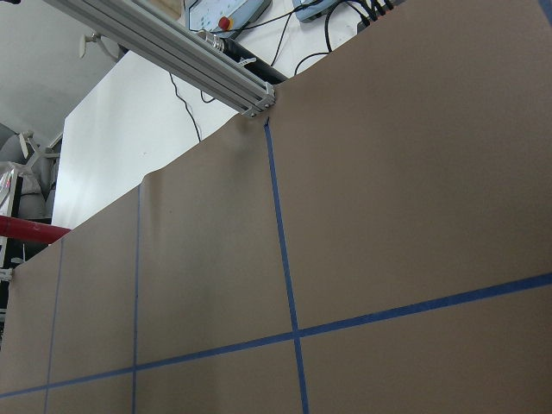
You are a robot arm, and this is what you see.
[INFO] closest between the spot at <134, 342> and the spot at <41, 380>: the spot at <134, 342>
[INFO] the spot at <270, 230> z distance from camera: 0.61 m
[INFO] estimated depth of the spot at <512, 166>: 0.41 m
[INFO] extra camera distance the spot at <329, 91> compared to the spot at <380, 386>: 0.15 m
